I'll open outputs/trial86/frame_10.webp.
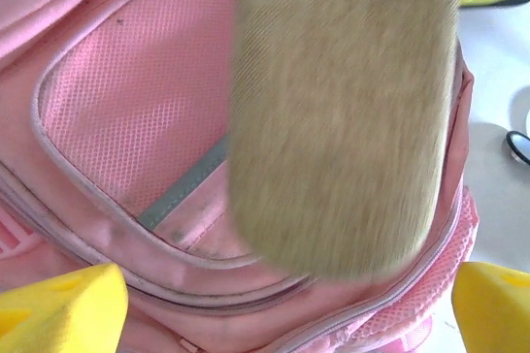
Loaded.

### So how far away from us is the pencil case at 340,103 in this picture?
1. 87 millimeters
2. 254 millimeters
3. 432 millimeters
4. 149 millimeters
1.

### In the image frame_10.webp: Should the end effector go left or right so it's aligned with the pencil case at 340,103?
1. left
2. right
2.

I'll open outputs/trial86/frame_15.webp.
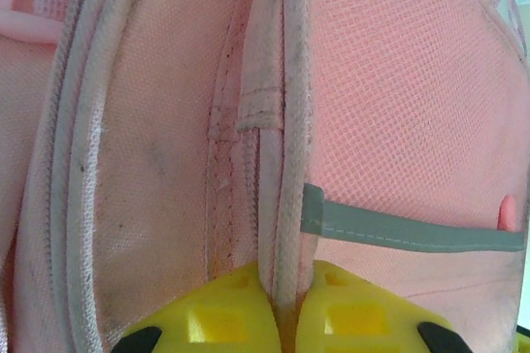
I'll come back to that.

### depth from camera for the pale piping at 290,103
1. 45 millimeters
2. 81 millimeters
2.

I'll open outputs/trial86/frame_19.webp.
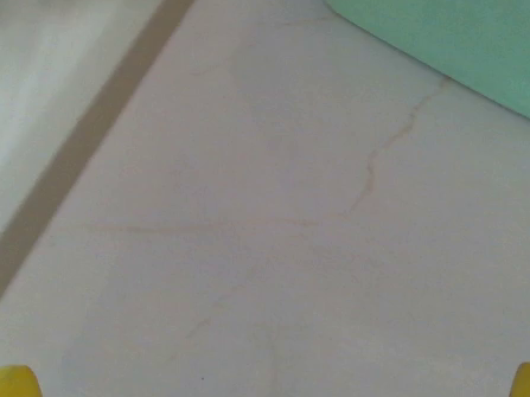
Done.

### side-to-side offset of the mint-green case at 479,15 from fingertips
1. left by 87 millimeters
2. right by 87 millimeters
2.

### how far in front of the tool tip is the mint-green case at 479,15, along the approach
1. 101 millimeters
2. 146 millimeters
2.

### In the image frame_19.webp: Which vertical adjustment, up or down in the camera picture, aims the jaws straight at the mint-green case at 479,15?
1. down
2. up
2.

